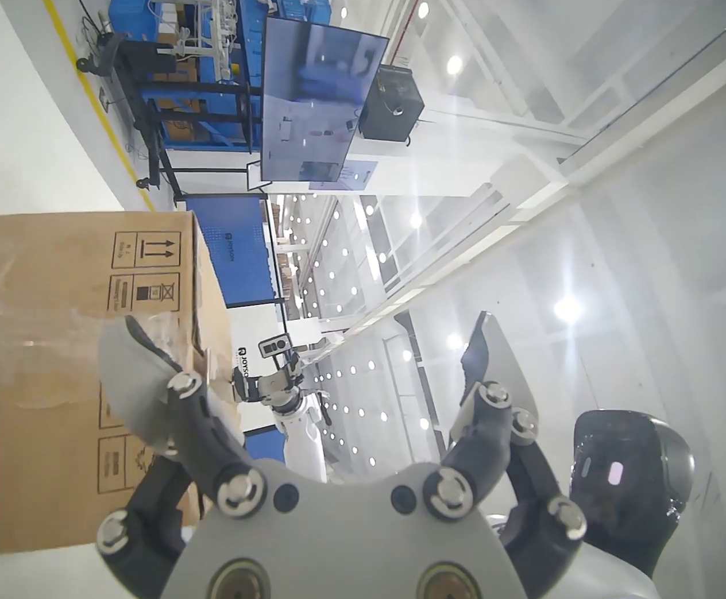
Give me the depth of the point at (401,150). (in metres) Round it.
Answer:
about 3.5 m
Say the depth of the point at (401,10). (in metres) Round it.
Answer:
about 3.8 m
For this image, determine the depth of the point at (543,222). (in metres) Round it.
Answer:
about 4.8 m
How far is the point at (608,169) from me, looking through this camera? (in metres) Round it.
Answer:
about 4.1 m
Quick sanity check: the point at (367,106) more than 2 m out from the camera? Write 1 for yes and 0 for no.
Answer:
1
